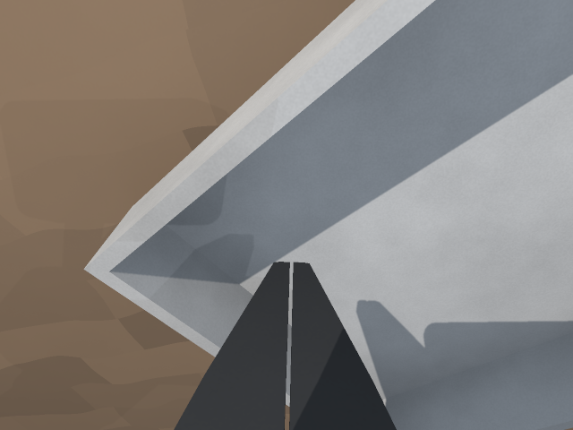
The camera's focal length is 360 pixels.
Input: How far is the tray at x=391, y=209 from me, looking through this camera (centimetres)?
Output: 14.8 cm
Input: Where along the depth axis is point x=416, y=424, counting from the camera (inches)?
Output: 8.0 in
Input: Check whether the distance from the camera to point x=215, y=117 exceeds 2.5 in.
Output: yes
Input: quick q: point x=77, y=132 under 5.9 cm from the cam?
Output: no
